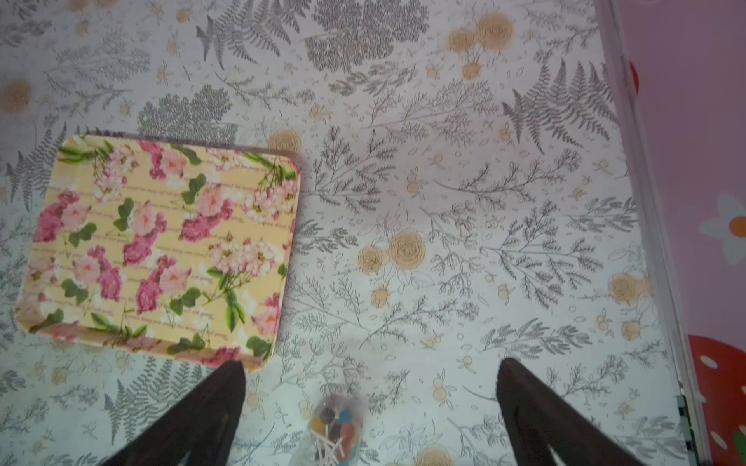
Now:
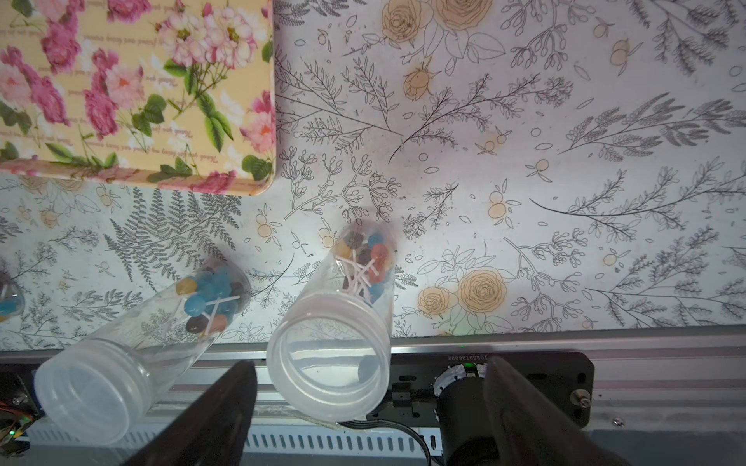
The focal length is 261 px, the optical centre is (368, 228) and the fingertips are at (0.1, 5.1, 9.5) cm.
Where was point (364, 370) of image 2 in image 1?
out of view
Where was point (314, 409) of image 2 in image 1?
out of view
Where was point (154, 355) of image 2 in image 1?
out of view
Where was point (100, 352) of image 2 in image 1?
out of view
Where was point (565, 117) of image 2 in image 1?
[477, 328]
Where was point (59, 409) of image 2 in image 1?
out of view
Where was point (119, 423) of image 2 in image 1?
out of view
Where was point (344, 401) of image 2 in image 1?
out of view
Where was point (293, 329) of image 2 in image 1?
out of view
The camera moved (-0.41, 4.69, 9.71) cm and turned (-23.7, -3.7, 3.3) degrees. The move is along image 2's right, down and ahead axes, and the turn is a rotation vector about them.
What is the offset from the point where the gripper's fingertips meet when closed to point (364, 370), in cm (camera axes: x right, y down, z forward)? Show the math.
Match in image 1: out of view, so can't triangulate
Depth: about 12.4 cm
Right of the camera: about -0.2 cm
Down from the camera: about 6.3 cm
Offset = (right, down, depth) - fingertips = (-0.2, 6.3, 12.4) - (0.1, 5.1, 9.5) = (-0.3, 1.2, 2.9) cm
Between the fingers? no
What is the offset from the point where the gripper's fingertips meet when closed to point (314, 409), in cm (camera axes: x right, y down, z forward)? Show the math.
Match in image 1: out of view, so can't triangulate
Depth: about 12.8 cm
Right of the camera: about -2.7 cm
Down from the camera: about 8.3 cm
Offset = (right, down, depth) - fingertips = (-2.7, 8.3, 12.8) - (0.1, 5.1, 9.5) = (-2.8, 3.2, 3.3) cm
Between the fingers? no
